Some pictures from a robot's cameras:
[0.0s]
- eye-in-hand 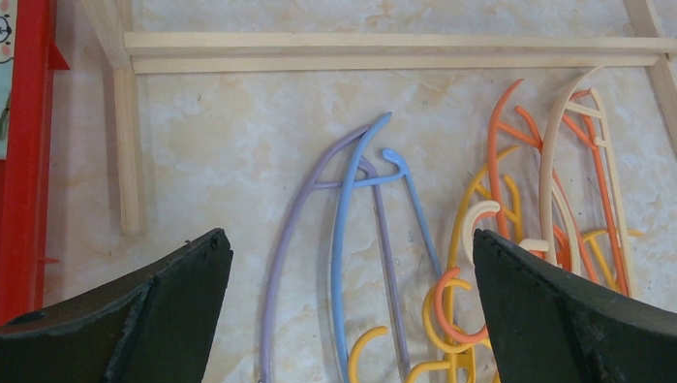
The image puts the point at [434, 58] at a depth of 39.4 cm.
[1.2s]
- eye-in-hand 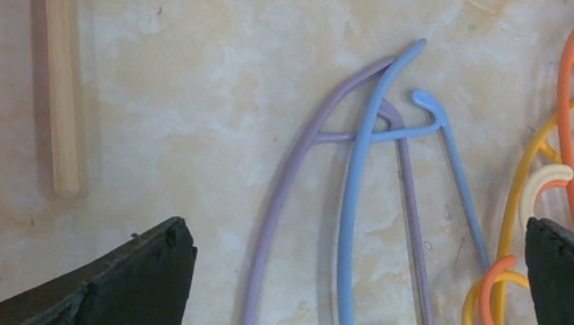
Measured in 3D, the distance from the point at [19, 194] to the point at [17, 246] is 2.7 cm.
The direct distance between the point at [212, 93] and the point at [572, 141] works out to 23.2 cm.
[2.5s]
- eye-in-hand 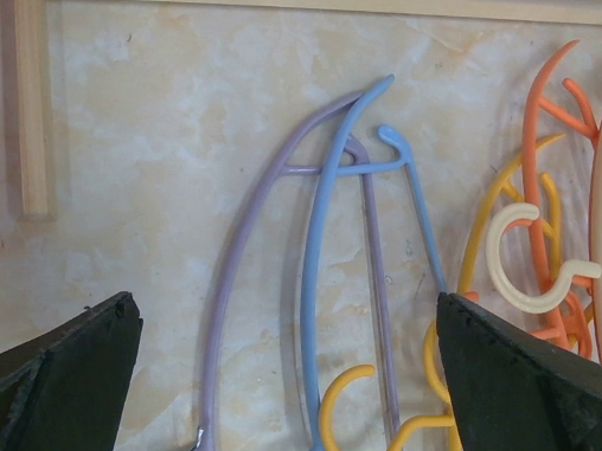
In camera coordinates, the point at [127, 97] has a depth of 29.9 cm.
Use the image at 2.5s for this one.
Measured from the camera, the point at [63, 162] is 28.3 cm away.
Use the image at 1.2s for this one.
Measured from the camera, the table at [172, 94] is 34.5 cm away.
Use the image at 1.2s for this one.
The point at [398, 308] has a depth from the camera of 34.1 cm.
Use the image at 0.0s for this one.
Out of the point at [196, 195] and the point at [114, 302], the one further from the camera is the point at [196, 195].
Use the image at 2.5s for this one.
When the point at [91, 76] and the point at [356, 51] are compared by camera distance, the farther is the point at [356, 51].
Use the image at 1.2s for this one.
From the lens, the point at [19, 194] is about 32.0 cm away.
